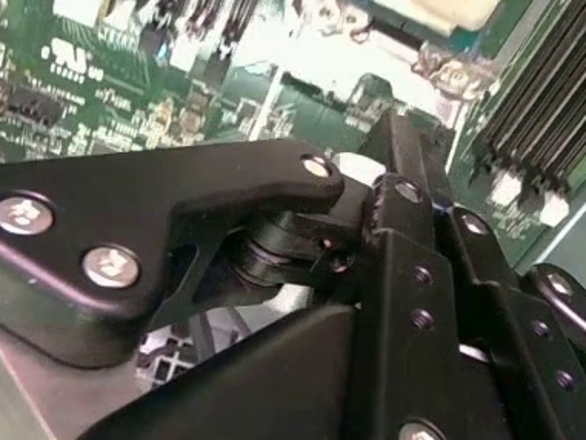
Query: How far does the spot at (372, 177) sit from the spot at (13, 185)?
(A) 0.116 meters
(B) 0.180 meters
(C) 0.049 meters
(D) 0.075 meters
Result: D
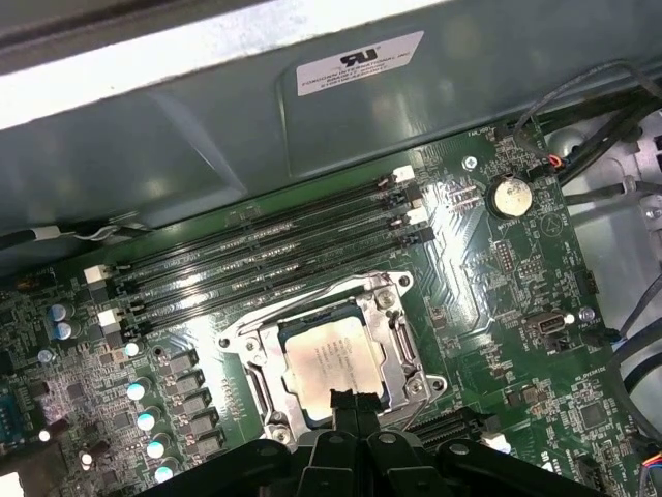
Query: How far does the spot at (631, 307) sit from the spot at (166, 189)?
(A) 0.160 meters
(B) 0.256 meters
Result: B
